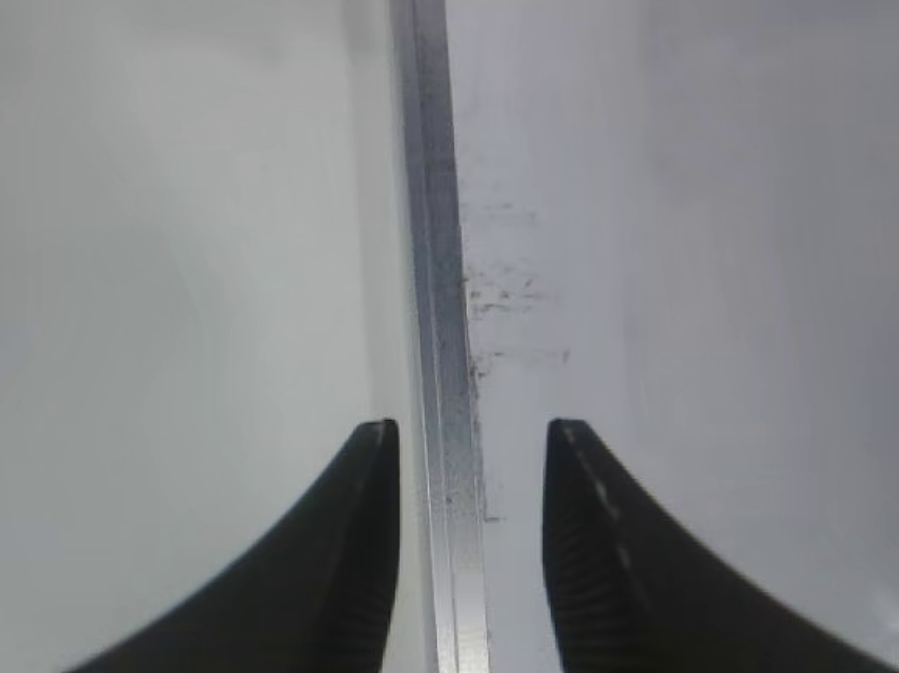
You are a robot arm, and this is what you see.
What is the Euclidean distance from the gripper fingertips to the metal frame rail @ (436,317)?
5.4 in

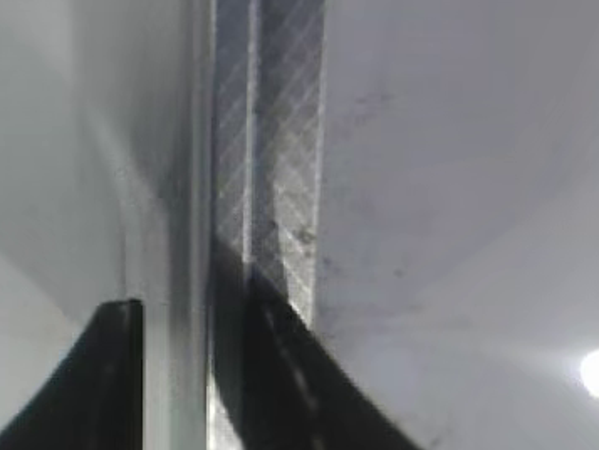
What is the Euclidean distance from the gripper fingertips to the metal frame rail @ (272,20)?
2.1 in

